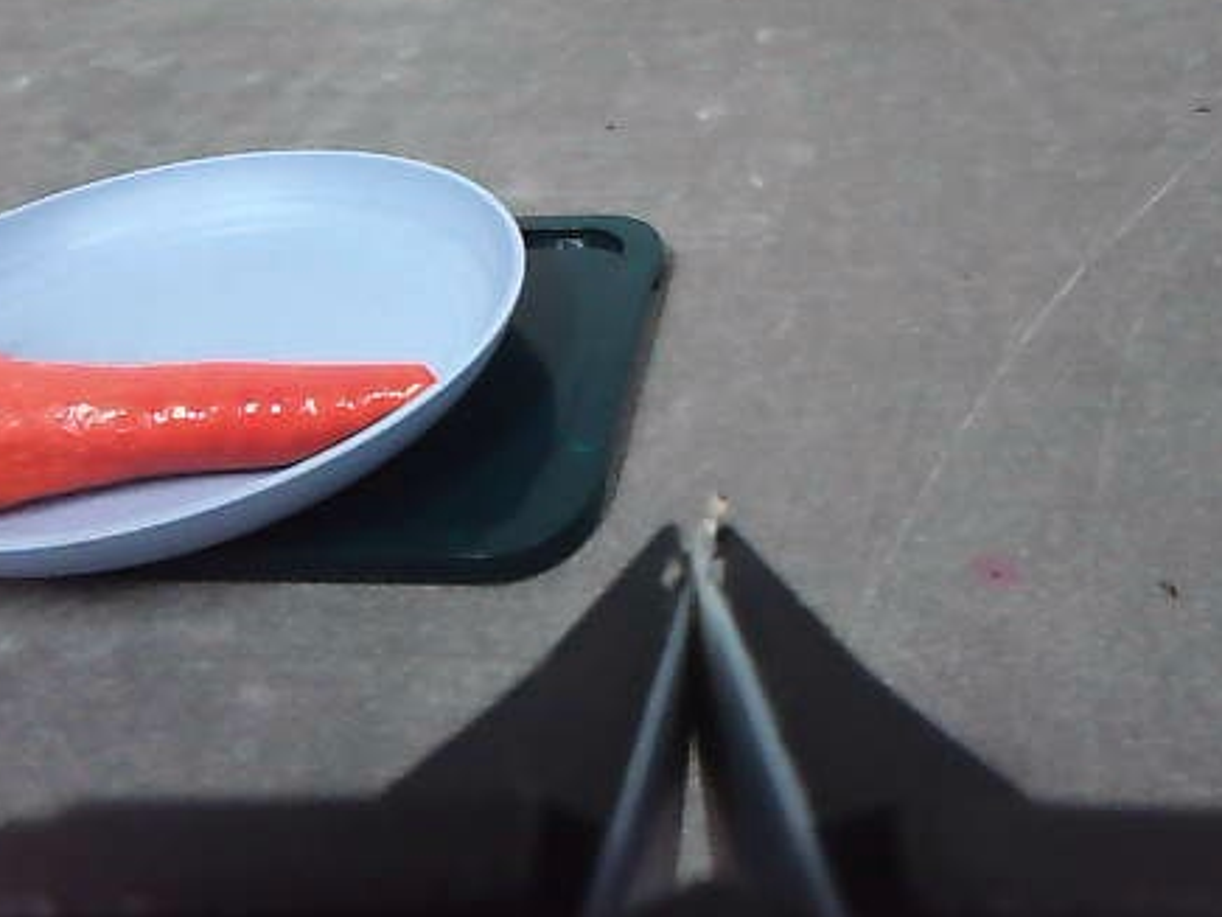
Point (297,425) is 3 cm above the table.
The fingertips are 12 cm off the table.
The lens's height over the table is 21 cm.
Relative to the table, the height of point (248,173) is 3 cm.
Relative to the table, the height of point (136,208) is 3 cm.
